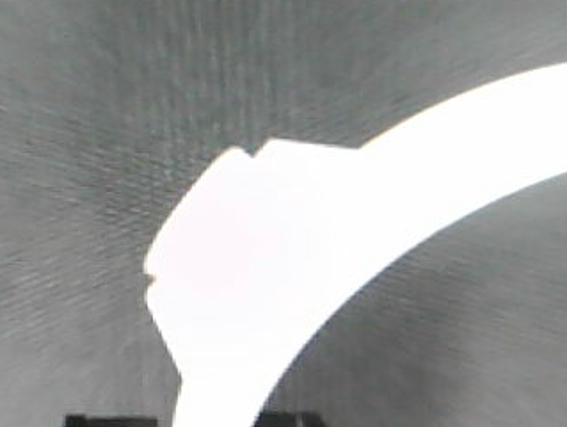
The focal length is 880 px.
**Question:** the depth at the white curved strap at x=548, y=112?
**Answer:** About 106 mm

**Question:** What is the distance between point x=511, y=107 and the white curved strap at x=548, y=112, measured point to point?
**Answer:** About 5 mm

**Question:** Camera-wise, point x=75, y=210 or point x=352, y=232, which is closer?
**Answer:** Point x=352, y=232

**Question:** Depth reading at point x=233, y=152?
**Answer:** About 164 mm

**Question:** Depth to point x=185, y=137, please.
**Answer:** About 169 mm

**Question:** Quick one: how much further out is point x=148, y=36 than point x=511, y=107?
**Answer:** About 60 mm

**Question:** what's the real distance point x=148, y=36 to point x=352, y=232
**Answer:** About 82 mm

